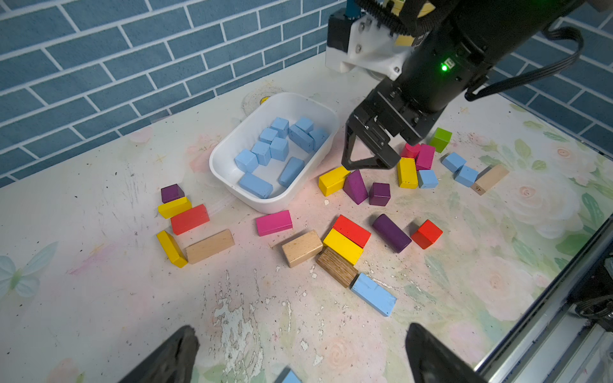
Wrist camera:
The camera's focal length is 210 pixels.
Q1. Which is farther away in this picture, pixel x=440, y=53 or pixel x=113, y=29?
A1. Farther: pixel x=113, y=29

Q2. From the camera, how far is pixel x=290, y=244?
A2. I'd say 0.339 m.

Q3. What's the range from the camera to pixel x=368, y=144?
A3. 0.227 m.

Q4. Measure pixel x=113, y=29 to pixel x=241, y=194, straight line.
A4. I get 0.369 m.

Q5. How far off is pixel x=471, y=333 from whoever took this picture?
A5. Close to 0.303 m.

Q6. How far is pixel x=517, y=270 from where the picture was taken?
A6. 0.342 m from the camera.

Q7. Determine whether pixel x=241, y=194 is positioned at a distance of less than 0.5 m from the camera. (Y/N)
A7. Y

